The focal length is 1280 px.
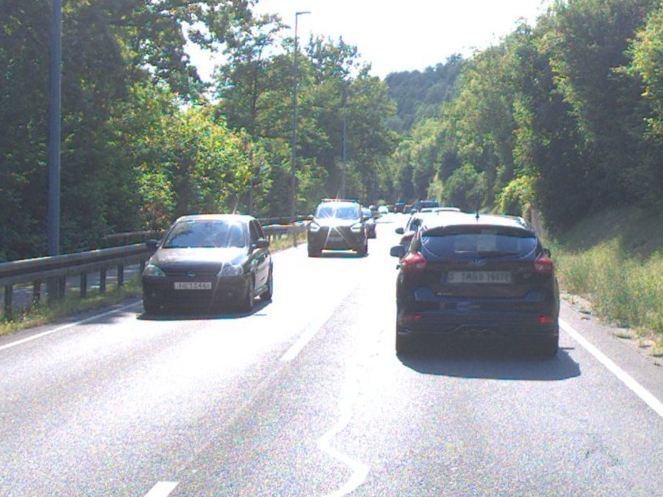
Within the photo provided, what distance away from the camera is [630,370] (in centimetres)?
1224

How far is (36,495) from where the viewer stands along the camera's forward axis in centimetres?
715

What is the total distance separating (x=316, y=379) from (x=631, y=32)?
2520cm

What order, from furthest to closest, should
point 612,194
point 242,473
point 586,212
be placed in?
point 586,212 → point 612,194 → point 242,473

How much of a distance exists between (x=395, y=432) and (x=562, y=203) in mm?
36745

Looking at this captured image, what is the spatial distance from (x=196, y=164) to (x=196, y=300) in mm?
27910

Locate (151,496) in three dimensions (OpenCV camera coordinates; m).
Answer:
(-0.93, 1.24, 6.86)

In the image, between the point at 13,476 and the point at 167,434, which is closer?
the point at 13,476

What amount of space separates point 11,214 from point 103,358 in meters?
17.5

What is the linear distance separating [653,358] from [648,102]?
18.9 m

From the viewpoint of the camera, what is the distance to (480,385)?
11062 millimetres

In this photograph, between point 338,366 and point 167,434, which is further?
point 338,366

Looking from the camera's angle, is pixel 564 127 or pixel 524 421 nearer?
pixel 524 421

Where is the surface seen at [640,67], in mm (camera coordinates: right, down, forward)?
(7499, -4183, 30397)

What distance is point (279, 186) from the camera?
7741 centimetres

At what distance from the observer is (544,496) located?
22.4 feet

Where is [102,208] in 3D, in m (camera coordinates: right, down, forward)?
(-6.20, -1.07, 35.55)

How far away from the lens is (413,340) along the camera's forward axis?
43.8 ft

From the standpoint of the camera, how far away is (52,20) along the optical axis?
2546 cm

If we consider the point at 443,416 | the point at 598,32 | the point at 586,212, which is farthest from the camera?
the point at 586,212

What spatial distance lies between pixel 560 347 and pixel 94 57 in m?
19.9

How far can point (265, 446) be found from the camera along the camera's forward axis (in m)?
8.30

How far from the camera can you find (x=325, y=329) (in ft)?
55.1
